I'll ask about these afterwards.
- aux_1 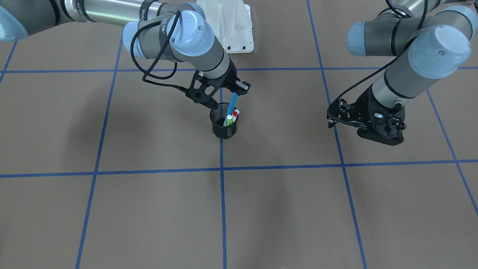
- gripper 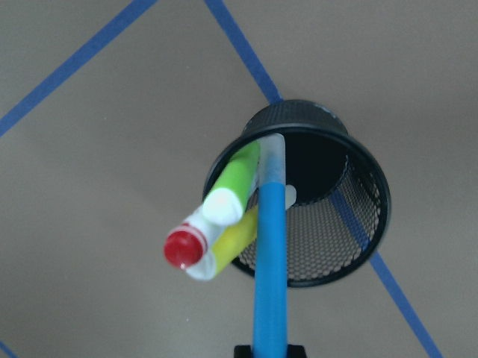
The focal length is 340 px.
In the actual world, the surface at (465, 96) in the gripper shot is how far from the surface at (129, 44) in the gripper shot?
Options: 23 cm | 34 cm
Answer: 23 cm
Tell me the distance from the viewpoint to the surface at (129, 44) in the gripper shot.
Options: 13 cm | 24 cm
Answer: 24 cm
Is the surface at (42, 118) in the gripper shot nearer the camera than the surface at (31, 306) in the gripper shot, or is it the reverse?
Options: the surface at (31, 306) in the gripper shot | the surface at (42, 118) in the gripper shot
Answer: the surface at (42, 118) in the gripper shot
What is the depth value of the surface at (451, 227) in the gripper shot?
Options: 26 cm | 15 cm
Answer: 26 cm
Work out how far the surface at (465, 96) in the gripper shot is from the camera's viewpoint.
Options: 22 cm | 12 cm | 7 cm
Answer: 22 cm
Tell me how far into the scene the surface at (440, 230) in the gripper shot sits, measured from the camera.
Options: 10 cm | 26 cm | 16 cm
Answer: 26 cm
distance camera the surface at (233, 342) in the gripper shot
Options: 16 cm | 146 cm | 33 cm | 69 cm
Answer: 33 cm
